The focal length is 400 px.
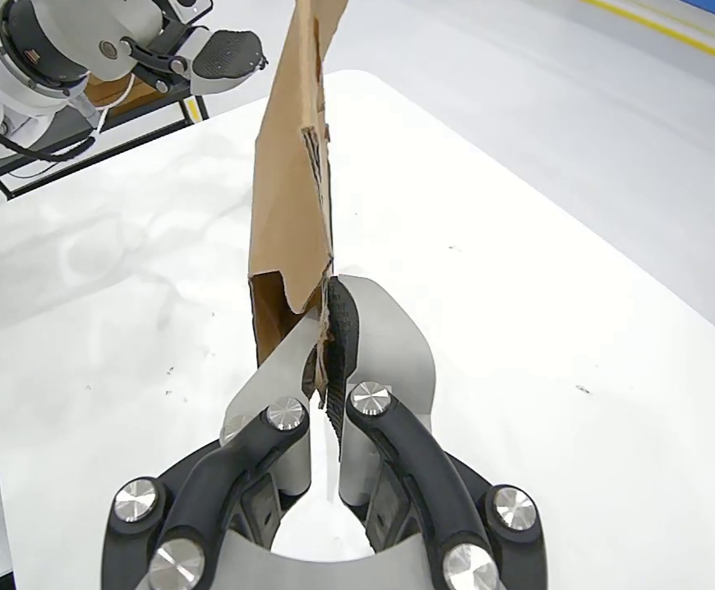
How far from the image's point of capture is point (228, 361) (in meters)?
0.34

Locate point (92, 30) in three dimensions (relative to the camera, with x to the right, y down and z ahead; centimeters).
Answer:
(-15.6, -15.4, 22.0)

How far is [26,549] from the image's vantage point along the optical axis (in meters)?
0.27

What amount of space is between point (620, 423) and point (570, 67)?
2.12 meters

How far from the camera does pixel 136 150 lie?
20.87 inches

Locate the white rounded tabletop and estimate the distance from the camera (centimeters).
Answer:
[577, 330], 35.6 centimeters

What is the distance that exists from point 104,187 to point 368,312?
1.707 feet

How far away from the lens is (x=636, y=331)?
0.35m

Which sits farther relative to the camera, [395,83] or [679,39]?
[679,39]

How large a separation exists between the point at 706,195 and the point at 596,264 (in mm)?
1457

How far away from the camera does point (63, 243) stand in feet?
1.43

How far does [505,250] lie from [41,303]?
1.569 ft

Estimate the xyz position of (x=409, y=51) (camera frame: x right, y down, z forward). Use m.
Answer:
(0.232, -1.200, 1.984)

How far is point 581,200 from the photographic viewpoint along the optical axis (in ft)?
4.56

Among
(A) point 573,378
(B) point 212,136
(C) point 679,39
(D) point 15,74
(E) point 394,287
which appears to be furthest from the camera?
(C) point 679,39

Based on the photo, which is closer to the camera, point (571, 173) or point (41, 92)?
point (41, 92)

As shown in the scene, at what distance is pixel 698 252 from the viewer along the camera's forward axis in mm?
1265

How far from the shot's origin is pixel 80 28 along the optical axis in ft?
0.71

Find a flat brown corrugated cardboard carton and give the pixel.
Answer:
[293, 206]
